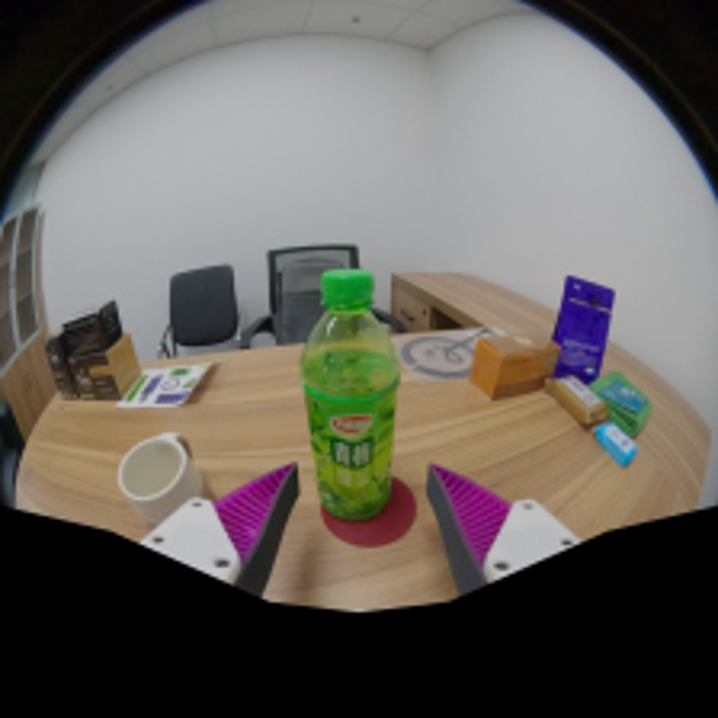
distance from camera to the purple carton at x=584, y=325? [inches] The purple carton at x=584, y=325 sits about 14.9 inches away.
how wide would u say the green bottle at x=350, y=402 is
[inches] Something like 2.1 inches.
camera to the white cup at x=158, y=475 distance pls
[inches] Looks like 7.6 inches.
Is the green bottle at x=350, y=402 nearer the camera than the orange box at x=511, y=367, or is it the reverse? The green bottle is the nearer one.
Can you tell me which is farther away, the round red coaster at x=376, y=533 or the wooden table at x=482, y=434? It would be the wooden table.
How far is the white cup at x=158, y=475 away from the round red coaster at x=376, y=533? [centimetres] approx 20.8 centimetres
